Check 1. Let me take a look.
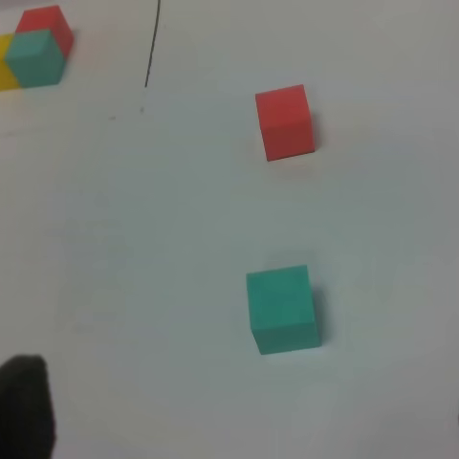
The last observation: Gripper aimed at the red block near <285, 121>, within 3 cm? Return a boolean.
false
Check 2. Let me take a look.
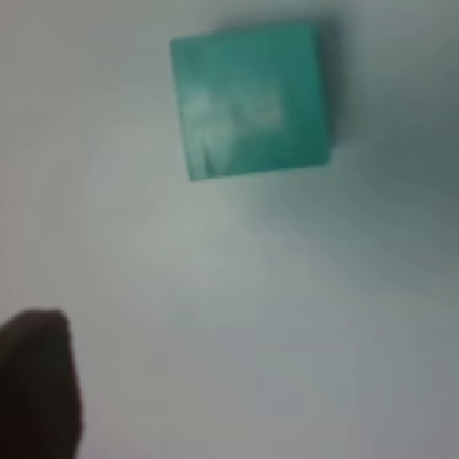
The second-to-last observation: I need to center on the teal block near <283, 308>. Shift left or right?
right
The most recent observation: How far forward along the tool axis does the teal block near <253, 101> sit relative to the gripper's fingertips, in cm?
11.5
